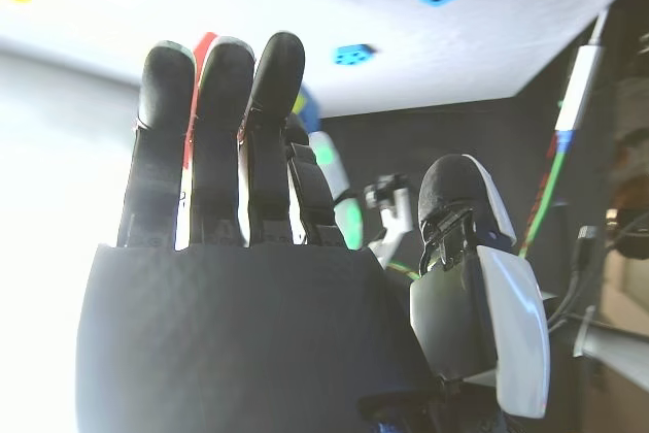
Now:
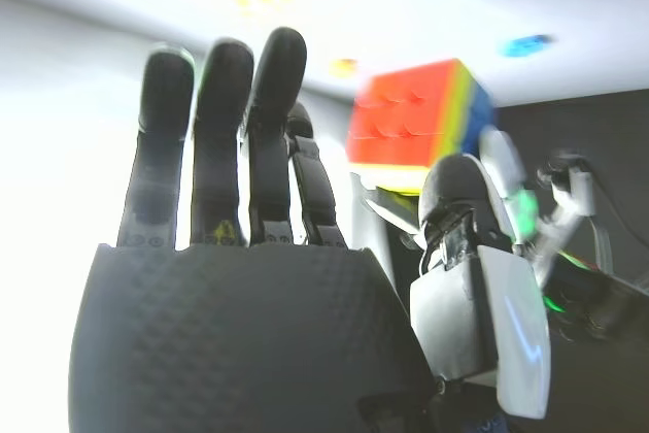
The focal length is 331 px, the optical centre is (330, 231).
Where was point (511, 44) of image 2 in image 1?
[338, 52]
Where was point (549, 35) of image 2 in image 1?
[373, 45]
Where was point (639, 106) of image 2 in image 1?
[473, 114]
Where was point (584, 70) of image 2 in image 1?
[418, 80]
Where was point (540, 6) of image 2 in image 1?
[347, 15]
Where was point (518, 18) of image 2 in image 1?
[331, 25]
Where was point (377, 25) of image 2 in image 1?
[181, 22]
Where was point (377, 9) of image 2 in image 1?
[171, 5]
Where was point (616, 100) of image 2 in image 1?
[455, 109]
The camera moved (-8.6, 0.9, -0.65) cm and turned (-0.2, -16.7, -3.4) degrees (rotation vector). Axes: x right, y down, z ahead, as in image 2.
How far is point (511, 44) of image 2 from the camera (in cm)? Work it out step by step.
Same point in image 1: (338, 52)
Lens distortion: too large to triangulate
Depth ≈ 39.6 cm
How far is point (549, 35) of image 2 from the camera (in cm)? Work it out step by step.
Same point in image 1: (373, 45)
Lens distortion: too large to triangulate
Depth ≈ 37.1 cm
